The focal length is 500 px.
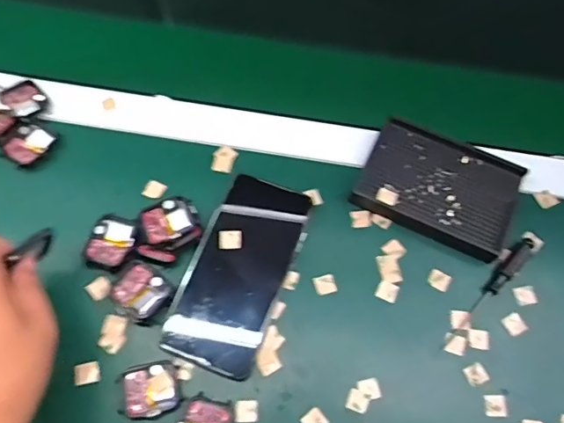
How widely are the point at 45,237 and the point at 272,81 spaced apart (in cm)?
31.1

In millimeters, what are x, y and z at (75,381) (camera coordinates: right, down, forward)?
(-159, 131, 391)

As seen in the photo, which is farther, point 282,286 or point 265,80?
point 265,80

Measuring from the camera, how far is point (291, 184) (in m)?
0.460

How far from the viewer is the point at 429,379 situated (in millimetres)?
395

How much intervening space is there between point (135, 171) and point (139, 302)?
5.14 inches

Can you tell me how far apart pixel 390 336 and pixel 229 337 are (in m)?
0.131

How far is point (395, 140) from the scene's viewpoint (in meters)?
0.455

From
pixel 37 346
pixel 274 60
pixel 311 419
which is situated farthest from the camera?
pixel 274 60

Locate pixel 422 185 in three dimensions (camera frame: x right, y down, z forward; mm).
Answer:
(126, -24, 443)

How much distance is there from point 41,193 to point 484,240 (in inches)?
15.50

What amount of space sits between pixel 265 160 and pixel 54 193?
0.193 metres

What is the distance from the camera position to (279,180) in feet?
1.494

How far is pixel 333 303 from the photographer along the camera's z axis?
41.9 centimetres

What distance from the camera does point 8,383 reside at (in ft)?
1.032

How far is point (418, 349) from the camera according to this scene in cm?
40.4

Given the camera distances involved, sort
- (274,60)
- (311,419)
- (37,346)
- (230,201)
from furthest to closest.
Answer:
(274,60), (230,201), (311,419), (37,346)

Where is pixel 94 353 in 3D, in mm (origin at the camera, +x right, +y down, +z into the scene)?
(-149, 113, 401)

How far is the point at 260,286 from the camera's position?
417 mm

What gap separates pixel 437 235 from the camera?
1.399 feet

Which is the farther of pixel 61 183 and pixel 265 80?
pixel 265 80

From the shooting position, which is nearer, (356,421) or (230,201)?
(356,421)

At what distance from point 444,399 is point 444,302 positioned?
78mm
